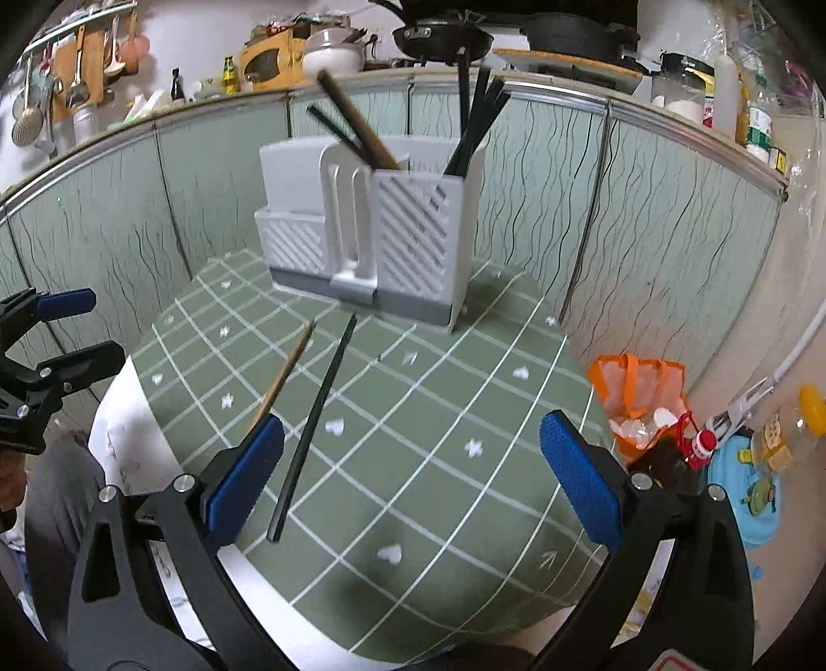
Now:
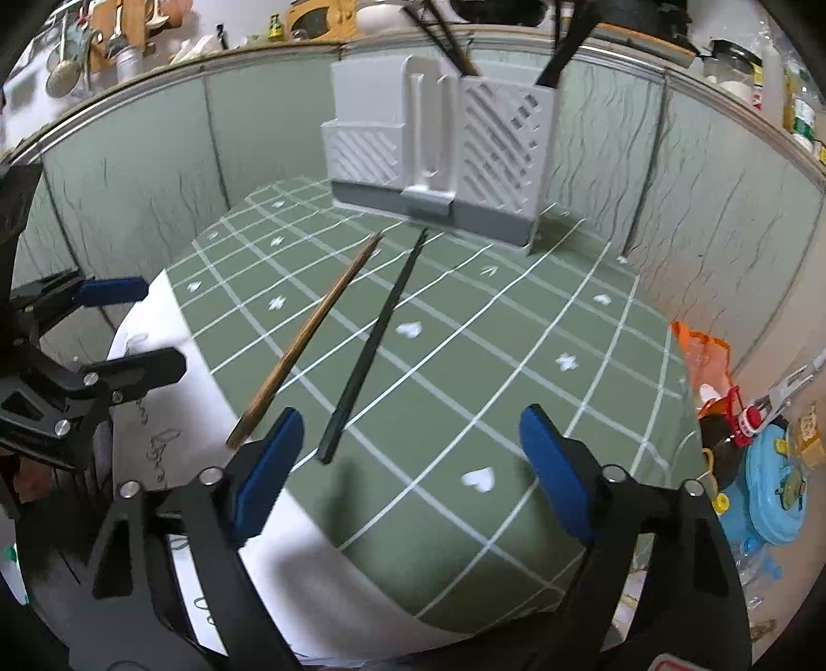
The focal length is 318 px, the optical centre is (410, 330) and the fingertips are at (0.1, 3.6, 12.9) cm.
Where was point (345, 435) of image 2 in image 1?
[287, 520]
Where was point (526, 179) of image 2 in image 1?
[441, 267]
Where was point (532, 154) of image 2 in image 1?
[444, 243]
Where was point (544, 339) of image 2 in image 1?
[454, 427]
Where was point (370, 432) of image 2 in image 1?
[305, 518]
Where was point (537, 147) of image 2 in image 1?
[448, 237]
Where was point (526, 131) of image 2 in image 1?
[437, 222]
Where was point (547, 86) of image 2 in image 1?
[455, 175]
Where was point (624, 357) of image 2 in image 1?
[532, 437]
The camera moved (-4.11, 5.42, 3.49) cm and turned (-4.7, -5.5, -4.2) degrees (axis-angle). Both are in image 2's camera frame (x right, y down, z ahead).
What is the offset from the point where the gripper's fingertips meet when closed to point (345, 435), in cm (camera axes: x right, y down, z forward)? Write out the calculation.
Match in image 1: (287, 520)
Lens distortion: too large to triangulate
Depth ≈ 16.3 cm
Right of the camera ≈ -3.5 cm
Down from the camera ≈ 5.7 cm
From the fingertips = (right, down, depth) - fingertips = (-3.5, 5.7, 16.3) - (0.1, 3.6, 12.9) = (-3.6, 2.1, 3.4) cm
Between the fingers? no
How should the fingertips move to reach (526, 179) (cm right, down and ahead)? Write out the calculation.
Match in image 1: (441, 267)
Lens distortion: too large to triangulate
Depth ≈ 23.9 cm
Right of the camera ≈ 10.1 cm
Down from the camera ≈ -13.1 cm
From the fingertips = (right, down, depth) - fingertips = (10.1, -13.1, 23.9) - (0.1, 3.6, 12.9) = (10.0, -16.7, 11.0) cm
Between the fingers? no
